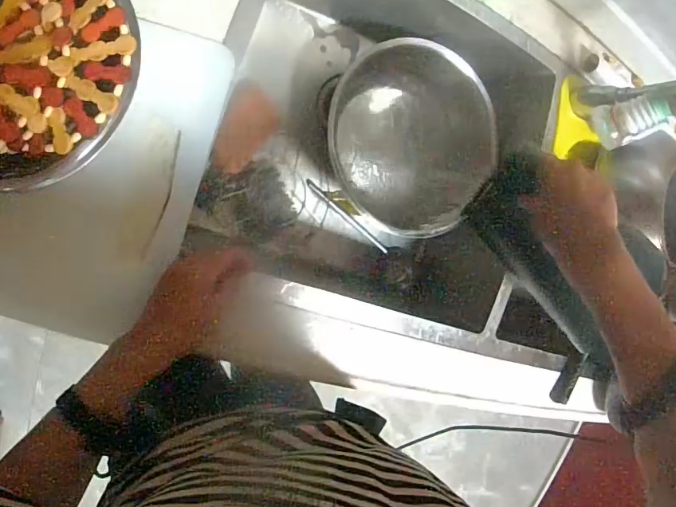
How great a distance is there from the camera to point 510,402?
66.0 centimetres

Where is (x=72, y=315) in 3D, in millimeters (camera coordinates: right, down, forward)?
(-247, 62, 408)

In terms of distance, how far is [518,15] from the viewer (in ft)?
1.84

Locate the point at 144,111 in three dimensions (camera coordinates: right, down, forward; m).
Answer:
(-0.186, -0.139, 0.435)

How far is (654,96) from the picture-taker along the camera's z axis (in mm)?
347

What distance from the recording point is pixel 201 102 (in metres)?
0.44

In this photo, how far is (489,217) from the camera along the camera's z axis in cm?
51.5

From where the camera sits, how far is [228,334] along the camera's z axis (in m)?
0.46

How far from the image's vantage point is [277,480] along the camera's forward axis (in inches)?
11.12

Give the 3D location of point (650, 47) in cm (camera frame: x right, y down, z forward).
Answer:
(49.2, -29.6, 58.6)

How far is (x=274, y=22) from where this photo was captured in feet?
2.04

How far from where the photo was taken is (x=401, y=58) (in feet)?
2.17
